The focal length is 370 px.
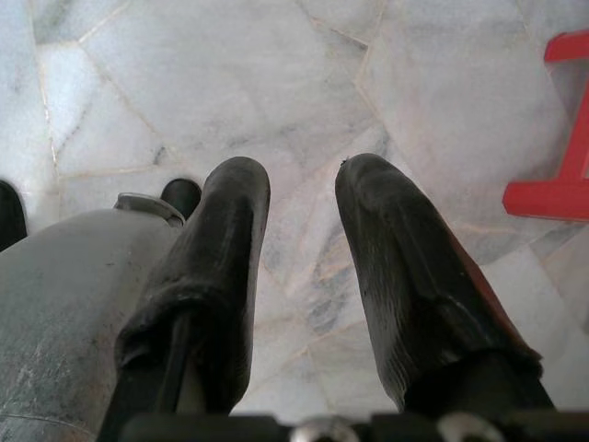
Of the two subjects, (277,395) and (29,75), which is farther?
(277,395)

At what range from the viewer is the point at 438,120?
2.203 feet

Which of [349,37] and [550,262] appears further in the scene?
[550,262]

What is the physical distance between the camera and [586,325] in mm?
822

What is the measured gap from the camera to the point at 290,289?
2.142 ft

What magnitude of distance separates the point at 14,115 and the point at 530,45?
879mm

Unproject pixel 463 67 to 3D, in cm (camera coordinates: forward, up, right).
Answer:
(66.7, 26.6, 30.4)

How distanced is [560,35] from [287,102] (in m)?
0.532

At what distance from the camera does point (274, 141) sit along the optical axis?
24.32 inches

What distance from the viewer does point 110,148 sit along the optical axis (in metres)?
0.577

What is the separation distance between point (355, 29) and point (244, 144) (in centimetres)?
26.7

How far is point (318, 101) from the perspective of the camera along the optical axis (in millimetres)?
623

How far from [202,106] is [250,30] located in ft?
0.465

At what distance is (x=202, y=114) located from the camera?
591 mm

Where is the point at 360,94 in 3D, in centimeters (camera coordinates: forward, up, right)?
(63.6, 20.7, 11.3)

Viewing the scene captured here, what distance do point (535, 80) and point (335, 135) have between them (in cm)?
40.5

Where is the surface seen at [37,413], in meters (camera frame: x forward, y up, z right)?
(0.088, -0.047, -0.060)

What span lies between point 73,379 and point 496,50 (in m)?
0.796

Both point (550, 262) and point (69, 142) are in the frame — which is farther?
point (550, 262)

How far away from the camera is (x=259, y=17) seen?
1.923ft

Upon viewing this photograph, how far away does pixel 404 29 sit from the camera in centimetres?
63.5
